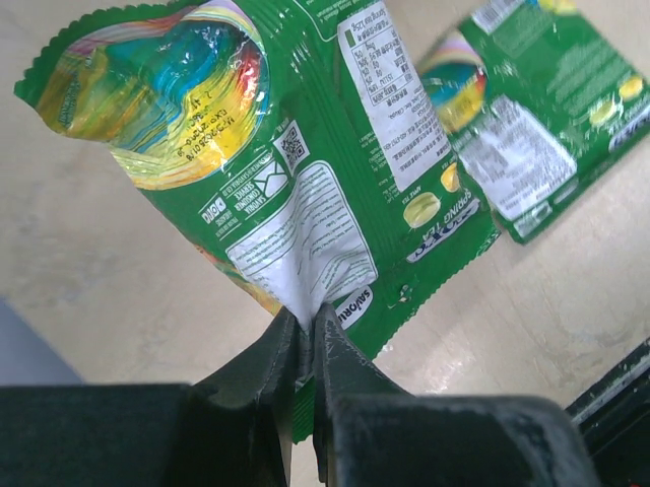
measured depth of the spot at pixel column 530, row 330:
0.312 metres.
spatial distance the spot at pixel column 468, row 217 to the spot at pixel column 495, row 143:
0.132 metres.
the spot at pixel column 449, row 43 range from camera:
0.279 metres.
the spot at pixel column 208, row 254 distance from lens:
0.132 metres.
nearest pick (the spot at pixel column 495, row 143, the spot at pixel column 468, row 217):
The spot at pixel column 468, row 217.
